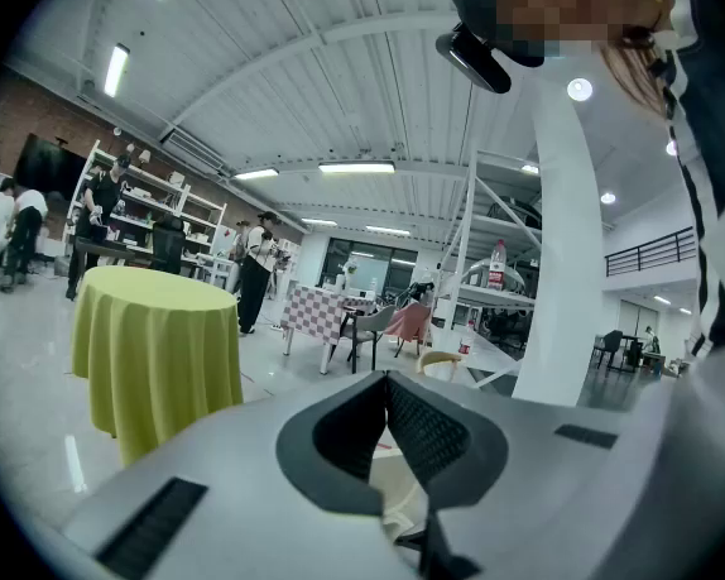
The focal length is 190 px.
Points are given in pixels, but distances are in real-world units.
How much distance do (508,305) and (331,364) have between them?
5.971 ft

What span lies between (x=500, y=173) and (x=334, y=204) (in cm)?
432.1

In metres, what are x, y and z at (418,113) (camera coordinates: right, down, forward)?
(0.580, -1.964, 1.559)

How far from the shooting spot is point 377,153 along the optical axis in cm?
246.3

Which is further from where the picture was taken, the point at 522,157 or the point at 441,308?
the point at 441,308

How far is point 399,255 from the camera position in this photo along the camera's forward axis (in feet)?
14.639

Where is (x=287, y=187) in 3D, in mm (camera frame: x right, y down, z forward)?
(-1887, -2481, 4195)

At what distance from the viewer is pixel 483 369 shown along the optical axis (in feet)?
2.872

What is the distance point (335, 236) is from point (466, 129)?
12.841 feet

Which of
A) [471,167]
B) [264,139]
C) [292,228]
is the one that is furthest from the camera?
[292,228]

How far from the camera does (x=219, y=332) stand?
557 mm

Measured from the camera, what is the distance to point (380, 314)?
1718 millimetres

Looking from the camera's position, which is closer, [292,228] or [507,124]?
[507,124]

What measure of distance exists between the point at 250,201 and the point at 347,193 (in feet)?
8.434

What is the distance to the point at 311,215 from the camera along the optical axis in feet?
15.828

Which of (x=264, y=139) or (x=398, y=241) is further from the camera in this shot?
(x=398, y=241)

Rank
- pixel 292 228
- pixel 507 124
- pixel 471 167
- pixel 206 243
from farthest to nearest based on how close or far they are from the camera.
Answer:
pixel 292 228 > pixel 206 243 > pixel 507 124 > pixel 471 167

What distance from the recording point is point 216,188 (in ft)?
11.524

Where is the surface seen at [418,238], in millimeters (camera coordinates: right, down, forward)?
(1356, -1261, 4374)

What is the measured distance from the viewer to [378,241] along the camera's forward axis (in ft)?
15.126

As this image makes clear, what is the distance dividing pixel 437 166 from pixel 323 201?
3175mm

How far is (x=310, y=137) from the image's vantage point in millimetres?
2350

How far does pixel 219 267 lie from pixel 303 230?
226.1cm
